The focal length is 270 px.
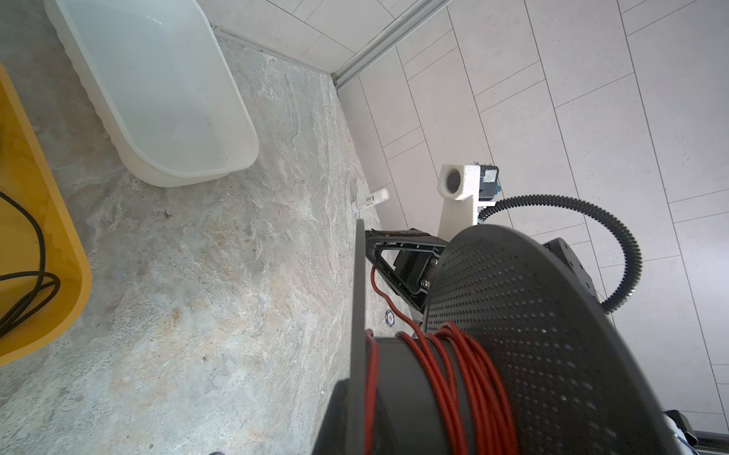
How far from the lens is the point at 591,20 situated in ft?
1.801

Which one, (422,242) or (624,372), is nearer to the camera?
(624,372)

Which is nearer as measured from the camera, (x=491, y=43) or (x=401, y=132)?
(x=491, y=43)

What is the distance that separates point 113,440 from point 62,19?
373mm

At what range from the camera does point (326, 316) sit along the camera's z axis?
49.4cm

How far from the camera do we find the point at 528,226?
66.5 centimetres

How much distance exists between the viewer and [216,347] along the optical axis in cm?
32.4

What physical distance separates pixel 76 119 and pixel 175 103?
114 mm

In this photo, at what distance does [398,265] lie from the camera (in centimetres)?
27.1

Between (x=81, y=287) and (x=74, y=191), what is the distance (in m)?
0.122

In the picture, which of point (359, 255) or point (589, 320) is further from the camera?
point (359, 255)

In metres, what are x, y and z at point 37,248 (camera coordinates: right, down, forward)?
(-0.295, 0.017, 0.220)

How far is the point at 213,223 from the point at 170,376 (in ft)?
0.600

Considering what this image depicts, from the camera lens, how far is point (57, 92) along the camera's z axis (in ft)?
0.877

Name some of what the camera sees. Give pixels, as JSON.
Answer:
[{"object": "red wire", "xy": [468, 367]}]

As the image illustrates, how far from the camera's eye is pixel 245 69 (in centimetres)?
49.2

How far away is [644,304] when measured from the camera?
597 millimetres

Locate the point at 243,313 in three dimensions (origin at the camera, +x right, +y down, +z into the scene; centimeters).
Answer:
(-17.4, 11.7, 36.4)
